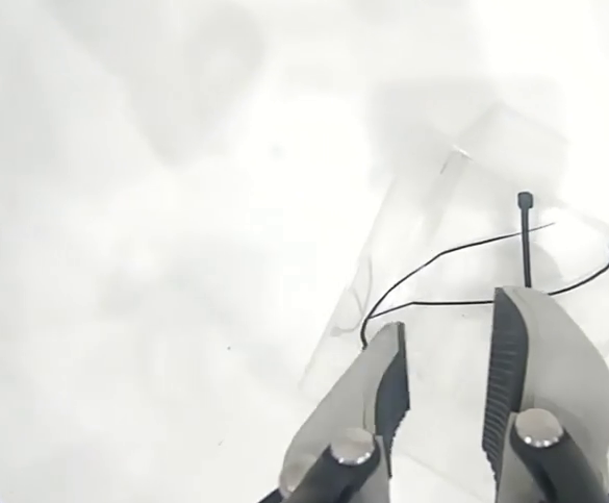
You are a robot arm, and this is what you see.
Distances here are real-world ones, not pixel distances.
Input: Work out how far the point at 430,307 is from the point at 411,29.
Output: roughly 9.6 cm
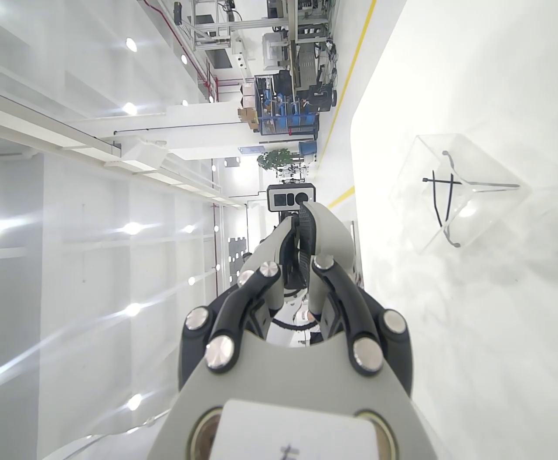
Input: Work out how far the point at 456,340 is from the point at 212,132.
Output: roughly 553.7 cm
